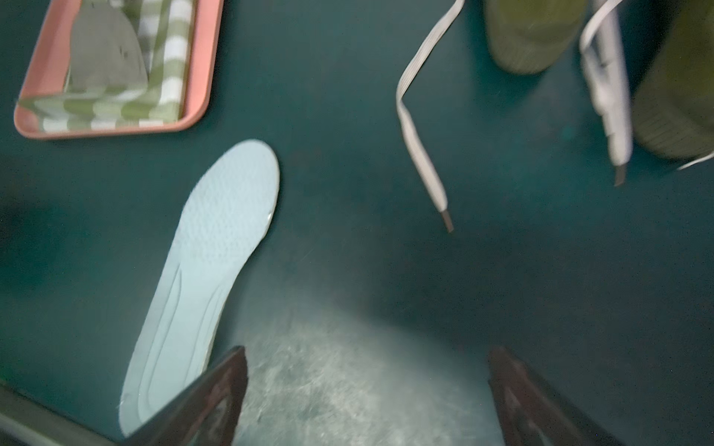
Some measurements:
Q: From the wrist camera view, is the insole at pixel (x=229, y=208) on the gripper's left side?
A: yes
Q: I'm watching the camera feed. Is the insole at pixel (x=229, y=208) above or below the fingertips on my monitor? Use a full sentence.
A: In the frame, the insole at pixel (x=229, y=208) is above the fingertips.
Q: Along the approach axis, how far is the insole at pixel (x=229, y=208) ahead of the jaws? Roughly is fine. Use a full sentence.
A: Depth-wise, along the approach, the insole at pixel (x=229, y=208) lies in front of the fingers by 6 inches.
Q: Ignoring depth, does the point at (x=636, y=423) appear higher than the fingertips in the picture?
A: No.
